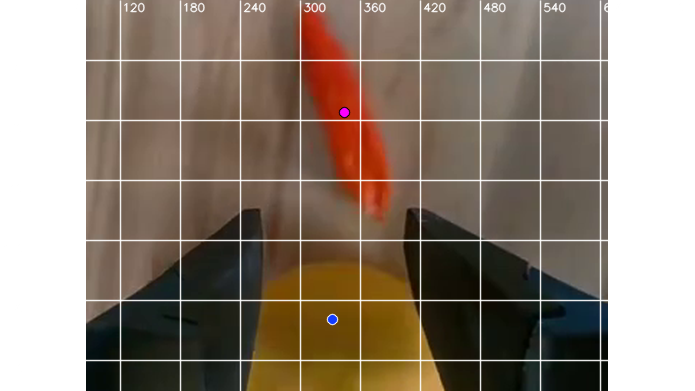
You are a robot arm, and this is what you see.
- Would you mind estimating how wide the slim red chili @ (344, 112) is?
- 13 millimeters
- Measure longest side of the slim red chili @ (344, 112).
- 60 millimeters
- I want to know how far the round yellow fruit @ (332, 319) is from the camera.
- 110 millimeters
